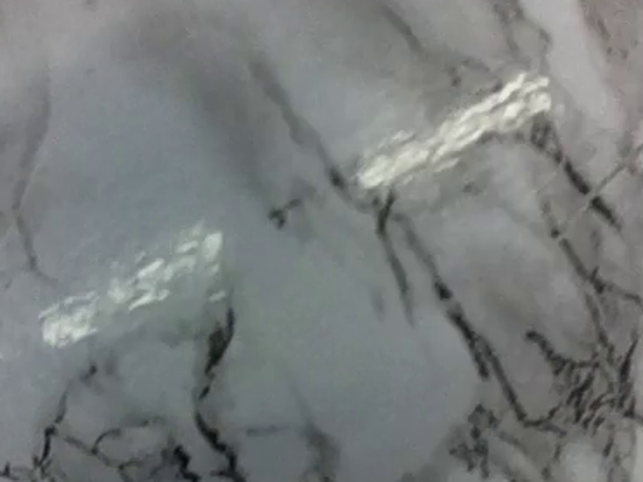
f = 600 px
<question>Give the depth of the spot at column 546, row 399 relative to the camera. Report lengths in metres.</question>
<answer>Looks like 0.088m.</answer>
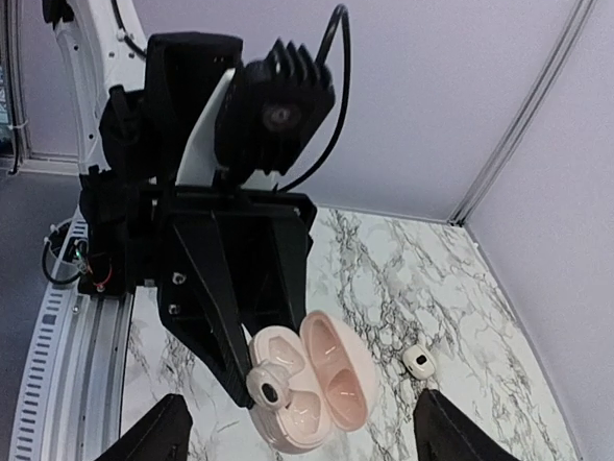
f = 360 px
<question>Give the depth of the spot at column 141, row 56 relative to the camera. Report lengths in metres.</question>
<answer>Looks like 0.272m.</answer>
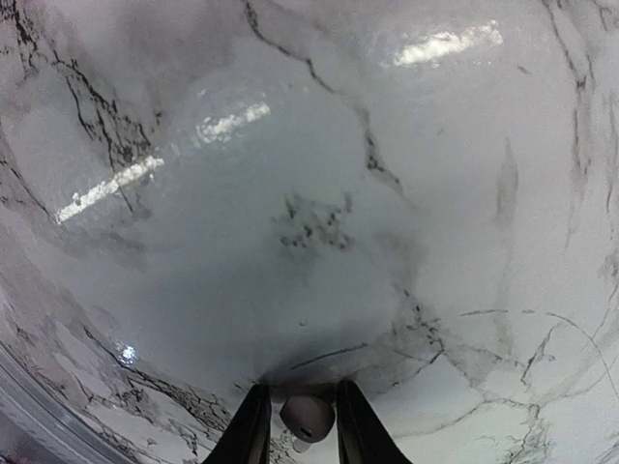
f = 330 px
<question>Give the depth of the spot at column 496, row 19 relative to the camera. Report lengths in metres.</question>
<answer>Looks like 0.045m.</answer>
